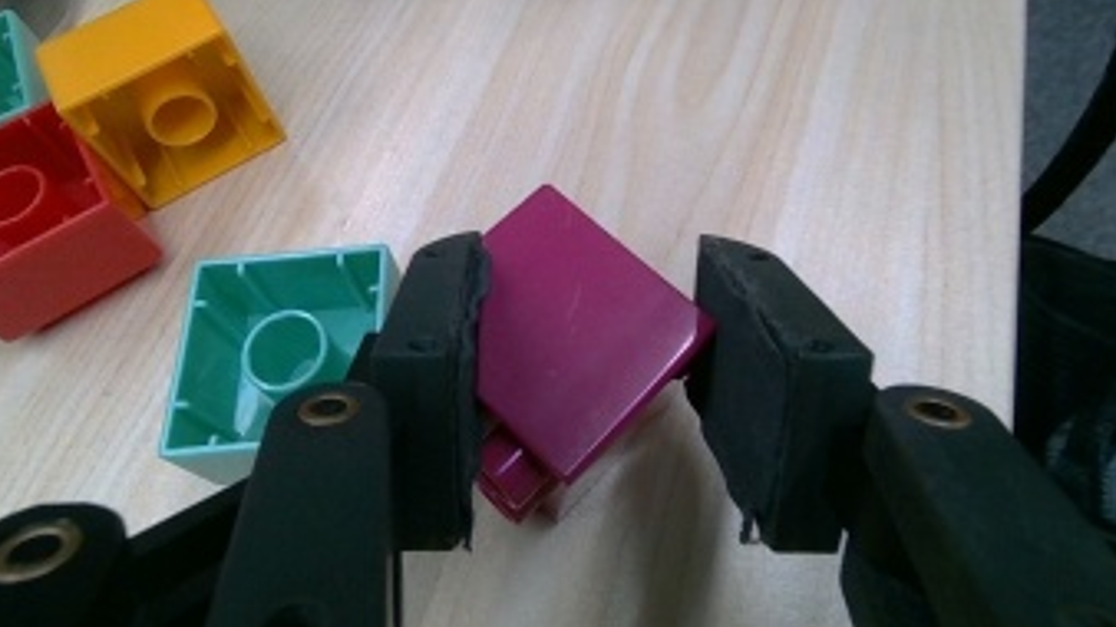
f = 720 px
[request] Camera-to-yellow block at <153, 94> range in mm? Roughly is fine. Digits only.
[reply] 132
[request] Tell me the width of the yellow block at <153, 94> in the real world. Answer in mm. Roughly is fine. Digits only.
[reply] 31
